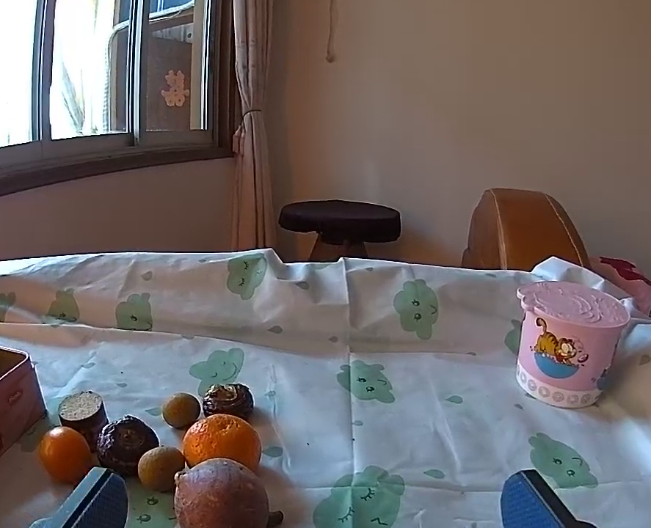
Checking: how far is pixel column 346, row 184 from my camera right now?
259.6 cm
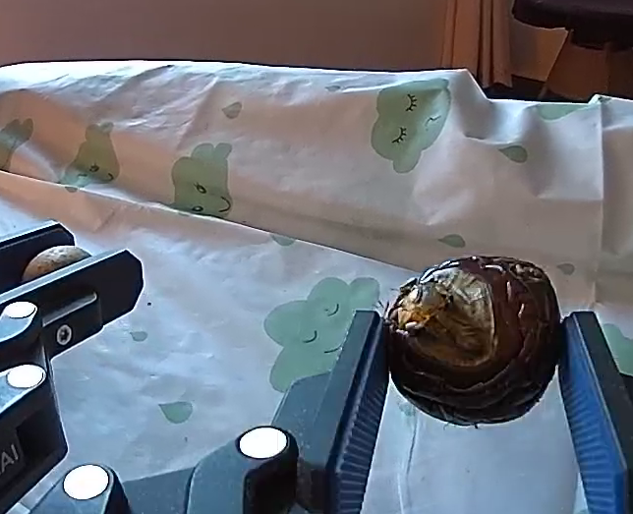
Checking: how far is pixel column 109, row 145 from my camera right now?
37.4 cm
